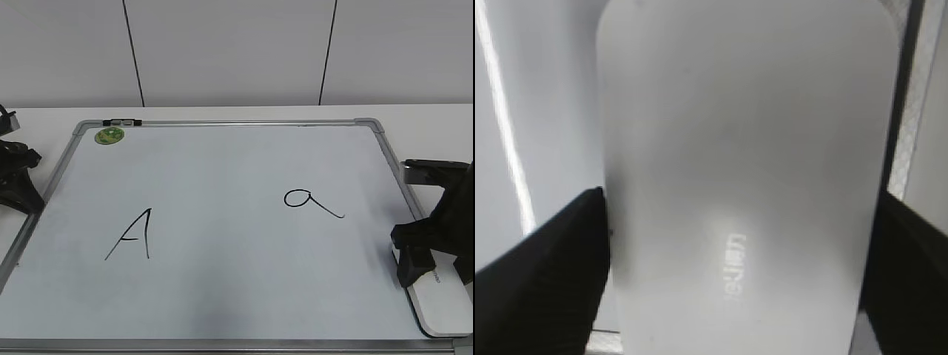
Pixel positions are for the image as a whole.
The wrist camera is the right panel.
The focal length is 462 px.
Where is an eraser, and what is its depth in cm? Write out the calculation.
Location: (740, 129)
Endpoints: (604, 168), (881, 168)
Apparent size = 881 − 604 = 277 px
True size ≈ 6.0 cm
Depth = focal length × true size / apparent size = 462 × 6.0 / 277 = 10.0 cm
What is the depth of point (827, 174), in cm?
9.9
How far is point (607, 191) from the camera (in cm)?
10.4
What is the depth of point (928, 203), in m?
0.15
